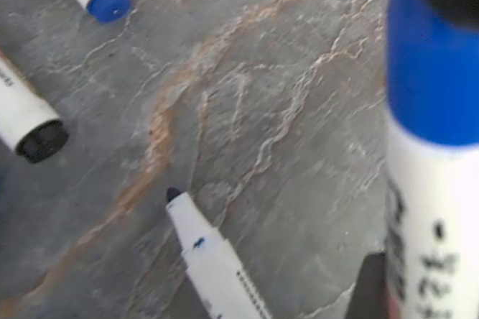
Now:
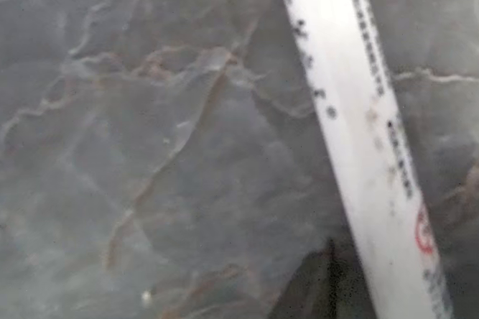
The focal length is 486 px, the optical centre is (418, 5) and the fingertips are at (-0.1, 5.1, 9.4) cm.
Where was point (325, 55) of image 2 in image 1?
out of view
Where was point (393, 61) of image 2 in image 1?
[279, 316]
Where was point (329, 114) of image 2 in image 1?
out of view
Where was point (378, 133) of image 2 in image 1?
out of view
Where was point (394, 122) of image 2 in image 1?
out of view
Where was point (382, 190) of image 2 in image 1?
out of view
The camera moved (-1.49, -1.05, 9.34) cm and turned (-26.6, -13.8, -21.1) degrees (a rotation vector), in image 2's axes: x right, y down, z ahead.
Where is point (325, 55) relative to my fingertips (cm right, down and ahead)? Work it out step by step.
Same point in image 1: out of view, so can't triangulate
Estimated depth ~ 8.0 cm
Right of the camera = (x - centre x) * depth / focal length = (325 - 418) * 8.0 / 486 = -1.5 cm
Down from the camera = (y - centre y) * depth / focal length = (55 - 5) * 8.0 / 486 = 0.8 cm
Offset = (right, down, depth) - fingertips = (-1.5, 0.8, 8.0) - (-0.1, 5.1, 9.4) = (-1.4, -4.3, -1.4) cm
Between the fingers? no
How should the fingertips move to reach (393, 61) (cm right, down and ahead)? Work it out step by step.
Same point in image 1: (279, 316)
Lens distortion: small, but non-square pixels can throw off triangulation
Estimated depth ~ 9.3 cm
Right of the camera = (x - centre x) * depth / focal length = (393 - 418) * 9.3 / 486 = -0.5 cm
Down from the camera = (y - centre y) * depth / focal length = (61 - 5) * 9.3 / 486 = 1.1 cm
Offset = (right, down, depth) - fingertips = (-0.5, 1.1, 9.3) - (-0.1, 5.1, 9.4) = (-0.4, -4.0, -0.1) cm
Between the fingers? no
